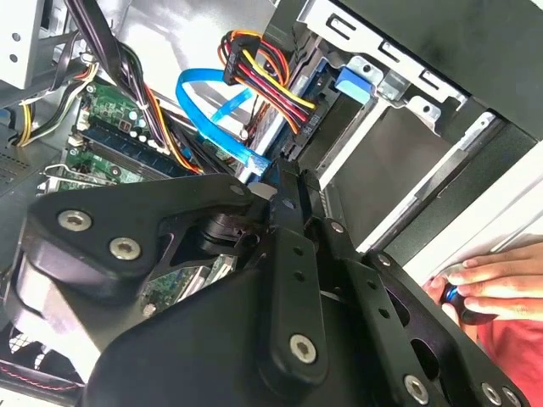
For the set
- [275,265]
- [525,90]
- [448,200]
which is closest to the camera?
[275,265]

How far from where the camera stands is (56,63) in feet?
0.80

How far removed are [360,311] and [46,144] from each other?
1.252 feet

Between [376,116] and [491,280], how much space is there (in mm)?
320

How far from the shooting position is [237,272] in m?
0.09

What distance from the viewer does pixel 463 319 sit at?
0.41 m

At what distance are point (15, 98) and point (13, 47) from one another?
0.244ft

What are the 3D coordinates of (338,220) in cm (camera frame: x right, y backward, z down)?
(5.9, -28.8, 1.6)

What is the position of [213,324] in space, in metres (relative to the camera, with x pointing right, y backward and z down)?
(-0.012, -0.069, 0.025)

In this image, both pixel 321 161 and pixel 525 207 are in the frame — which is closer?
pixel 321 161

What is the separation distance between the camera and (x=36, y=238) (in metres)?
0.07

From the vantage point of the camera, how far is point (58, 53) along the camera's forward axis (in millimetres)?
240

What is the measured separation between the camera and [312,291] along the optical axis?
81 mm

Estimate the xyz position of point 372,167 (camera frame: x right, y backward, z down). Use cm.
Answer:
(8.5, -27.7, -2.8)

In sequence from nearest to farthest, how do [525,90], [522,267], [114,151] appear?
1. [525,90]
2. [114,151]
3. [522,267]

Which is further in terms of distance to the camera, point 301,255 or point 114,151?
point 114,151

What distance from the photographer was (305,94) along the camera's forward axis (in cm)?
17.4

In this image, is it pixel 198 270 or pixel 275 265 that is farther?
pixel 198 270

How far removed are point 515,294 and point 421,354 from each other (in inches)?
13.73

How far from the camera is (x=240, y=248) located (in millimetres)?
114

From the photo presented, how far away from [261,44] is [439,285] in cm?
37.5

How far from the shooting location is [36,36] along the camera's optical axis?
152 millimetres

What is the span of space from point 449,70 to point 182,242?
127 millimetres
